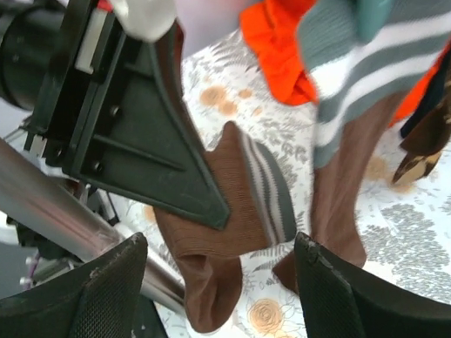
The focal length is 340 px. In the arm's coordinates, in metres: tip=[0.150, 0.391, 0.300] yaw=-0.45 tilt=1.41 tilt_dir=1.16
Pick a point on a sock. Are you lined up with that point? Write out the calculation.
Sock: at (245, 171)
Spot straight below the gripper: (279, 335)
Offset right in the image ≈ 0.009 m (measured parallel to the ground, though from here the point appears left of the landing spot)
Offset up in the image ≈ 0.048 m
Image right, in the arm's axes = (cos(yaw), sin(yaw)) = (cos(-0.45), sin(-0.45)) = (0.900, -0.435)
Image up, in the arm's axes = (-sin(yaw), cos(yaw)) = (0.435, 0.900)
Move = offset right * image right + offset up * image up = 0.009 * (0.900, -0.435) + 0.048 * (0.435, 0.900) = (0.029, 0.039) m
Goal = tip + move = (0.150, 0.391) + (0.029, 0.039) = (0.179, 0.430) m
Distance to move = sqrt(0.029^2 + 0.039^2) = 0.049 m
Lined up (within 0.02 m)? 0.049 >= 0.02, so no
